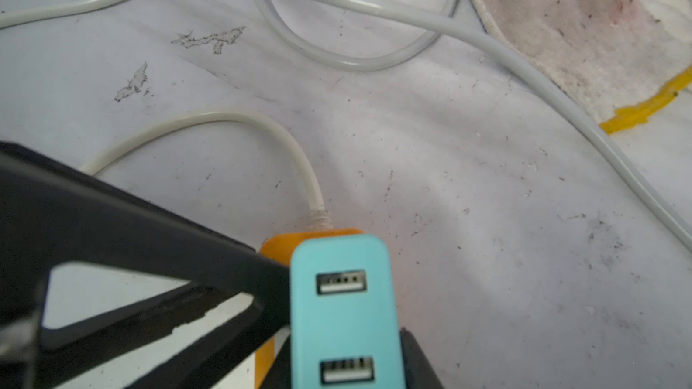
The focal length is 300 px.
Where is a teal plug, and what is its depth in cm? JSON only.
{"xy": [342, 325], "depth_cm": 6.9}
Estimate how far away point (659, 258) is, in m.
0.15
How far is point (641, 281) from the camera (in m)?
0.14
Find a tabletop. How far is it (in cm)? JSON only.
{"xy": [521, 243], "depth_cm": 15.0}
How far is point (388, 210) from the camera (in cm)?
15.6
